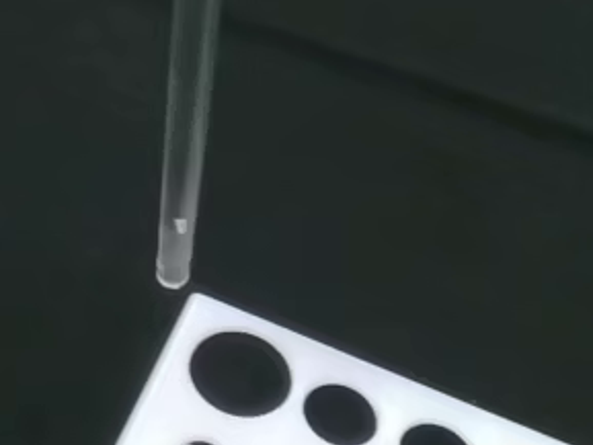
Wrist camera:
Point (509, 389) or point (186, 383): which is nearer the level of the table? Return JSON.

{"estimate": "point (509, 389)"}

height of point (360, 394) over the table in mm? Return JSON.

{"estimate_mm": 84}

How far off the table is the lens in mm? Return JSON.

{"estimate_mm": 391}

